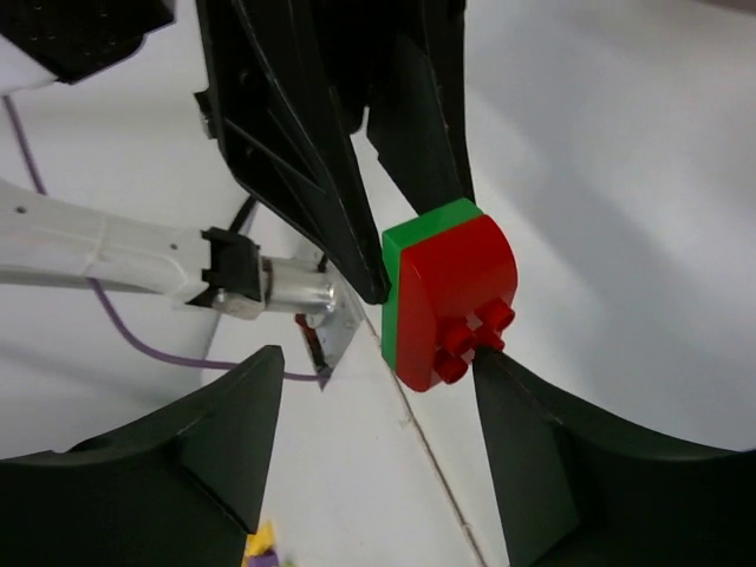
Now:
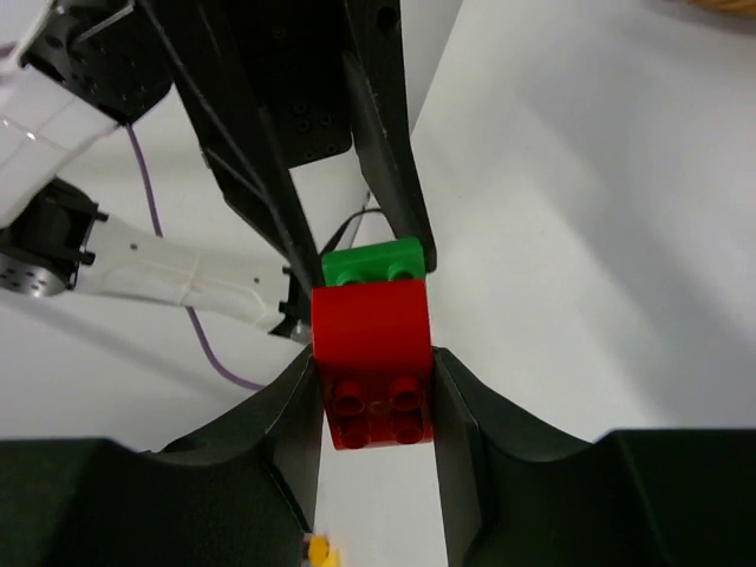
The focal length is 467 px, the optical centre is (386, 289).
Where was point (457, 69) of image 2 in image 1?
hidden
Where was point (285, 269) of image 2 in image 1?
[204, 234]
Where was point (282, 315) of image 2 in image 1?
[206, 284]
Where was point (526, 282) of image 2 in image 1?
hidden
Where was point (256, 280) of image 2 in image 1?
[174, 246]
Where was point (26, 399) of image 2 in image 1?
out of view
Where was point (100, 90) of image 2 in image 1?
moved
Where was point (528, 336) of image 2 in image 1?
hidden
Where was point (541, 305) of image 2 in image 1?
hidden
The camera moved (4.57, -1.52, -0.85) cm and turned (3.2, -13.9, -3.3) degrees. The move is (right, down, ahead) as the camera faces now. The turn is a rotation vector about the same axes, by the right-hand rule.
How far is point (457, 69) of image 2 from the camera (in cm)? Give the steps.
Match in image 1: hidden, so can't triangulate
Estimated depth ≈ 56.4 cm
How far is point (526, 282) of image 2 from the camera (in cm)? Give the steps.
Match in image 1: hidden, so can't triangulate
Estimated depth ≈ 37.2 cm
